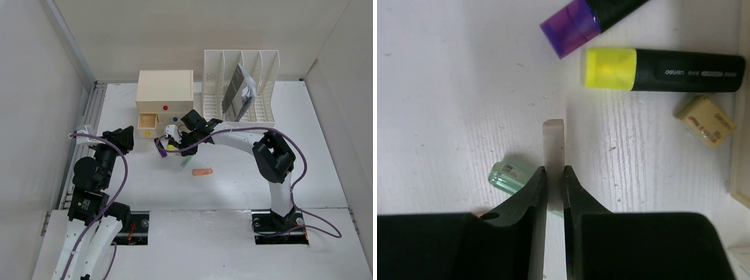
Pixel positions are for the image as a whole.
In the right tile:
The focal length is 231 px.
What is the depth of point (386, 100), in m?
0.177
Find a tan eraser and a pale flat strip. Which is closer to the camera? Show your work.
Tan eraser: pixel (706, 120), depth ≈ 15.6 cm
Pale flat strip: pixel (553, 137), depth ≈ 13.2 cm
Depths: 13.2 < 15.6
Closer to the camera: pale flat strip
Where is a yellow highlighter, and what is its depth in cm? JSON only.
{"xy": [662, 69], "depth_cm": 14.8}
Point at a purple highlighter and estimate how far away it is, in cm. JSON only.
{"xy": [578, 24], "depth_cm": 14.4}
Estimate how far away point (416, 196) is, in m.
0.195
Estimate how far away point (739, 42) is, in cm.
15.4
